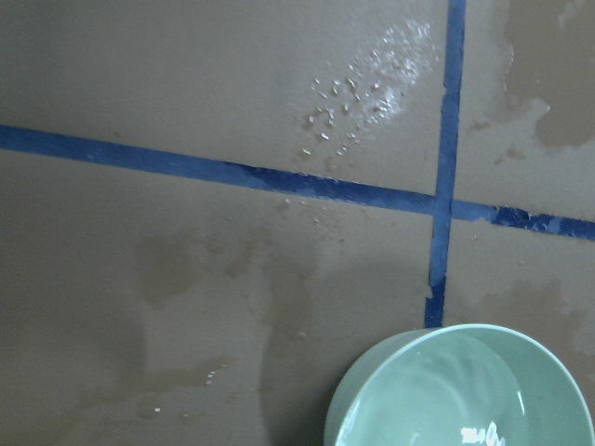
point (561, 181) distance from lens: 23.4 cm
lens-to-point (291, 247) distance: 19.9 cm
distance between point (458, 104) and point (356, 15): 6.8 cm
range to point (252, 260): 19.5 cm
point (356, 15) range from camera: 21.0 cm
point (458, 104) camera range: 22.1 cm
